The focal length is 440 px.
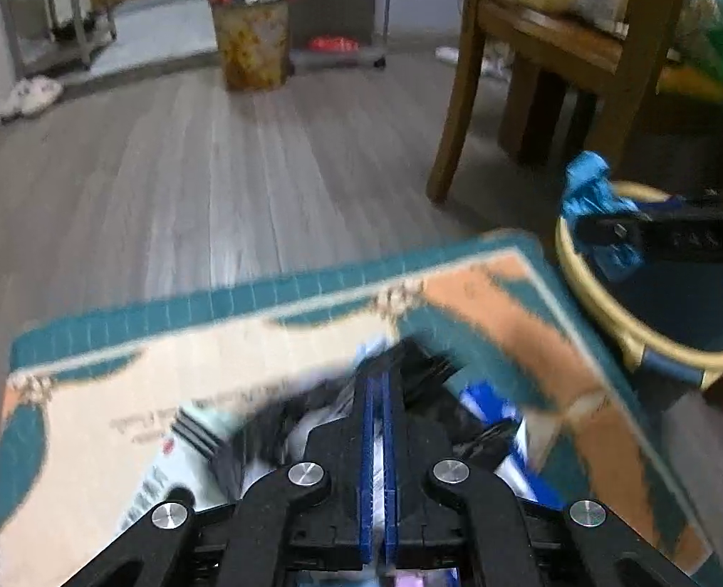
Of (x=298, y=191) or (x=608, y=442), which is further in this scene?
(x=298, y=191)

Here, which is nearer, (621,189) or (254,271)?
(621,189)

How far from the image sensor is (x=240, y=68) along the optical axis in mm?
1105

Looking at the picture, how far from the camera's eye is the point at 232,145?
968 mm

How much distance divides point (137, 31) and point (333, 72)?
4.765ft

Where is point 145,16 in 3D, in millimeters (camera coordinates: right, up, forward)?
(-1395, 1731, 2128)

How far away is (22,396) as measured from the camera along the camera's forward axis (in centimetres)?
27.9

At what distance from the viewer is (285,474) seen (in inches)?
3.14

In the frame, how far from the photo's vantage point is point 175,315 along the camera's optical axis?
33.9cm

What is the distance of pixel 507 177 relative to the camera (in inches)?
35.79

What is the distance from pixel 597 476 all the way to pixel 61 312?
0.78 m

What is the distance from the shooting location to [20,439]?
0.26m

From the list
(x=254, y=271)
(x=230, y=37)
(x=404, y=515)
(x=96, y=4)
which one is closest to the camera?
(x=404, y=515)

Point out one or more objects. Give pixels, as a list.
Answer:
- black bag (265, 428)

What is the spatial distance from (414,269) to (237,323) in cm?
15.9

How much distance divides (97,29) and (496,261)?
7.500 ft

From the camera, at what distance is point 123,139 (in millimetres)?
1009

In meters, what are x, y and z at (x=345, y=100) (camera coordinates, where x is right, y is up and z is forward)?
(-0.047, 0.538, 1.145)
